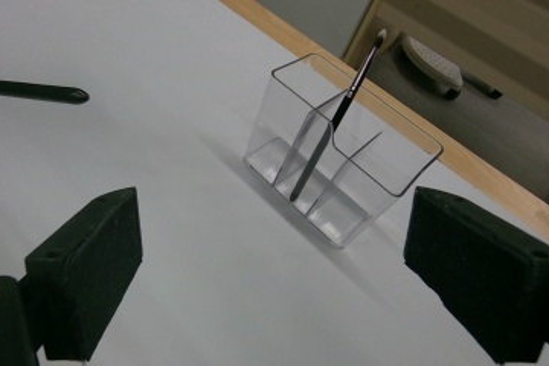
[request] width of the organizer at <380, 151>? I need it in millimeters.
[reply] 124 mm
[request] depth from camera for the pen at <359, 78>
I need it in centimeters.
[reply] 25.6 cm
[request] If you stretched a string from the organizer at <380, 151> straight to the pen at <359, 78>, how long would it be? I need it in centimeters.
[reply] 6.4 cm
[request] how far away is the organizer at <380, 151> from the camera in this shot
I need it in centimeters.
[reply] 27.7 cm
